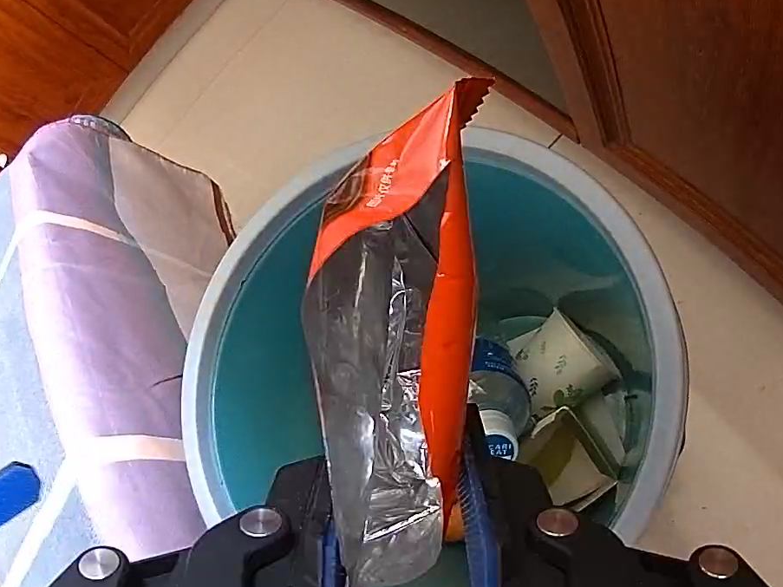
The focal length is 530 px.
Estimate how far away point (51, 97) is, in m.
1.097
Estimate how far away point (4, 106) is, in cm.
101.3
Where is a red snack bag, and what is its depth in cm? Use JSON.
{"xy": [392, 277], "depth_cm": 8.6}
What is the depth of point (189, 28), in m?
1.210
